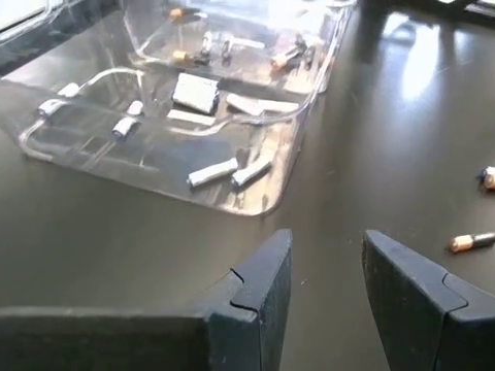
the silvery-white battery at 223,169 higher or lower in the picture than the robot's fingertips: Higher.
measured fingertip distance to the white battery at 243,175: 186 mm.
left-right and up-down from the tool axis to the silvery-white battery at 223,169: Left by 73 mm / down by 27 mm.
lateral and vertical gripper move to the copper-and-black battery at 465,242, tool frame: Right by 121 mm / down by 72 mm.
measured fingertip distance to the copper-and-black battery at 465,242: 193 mm.
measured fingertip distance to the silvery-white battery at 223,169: 195 mm.
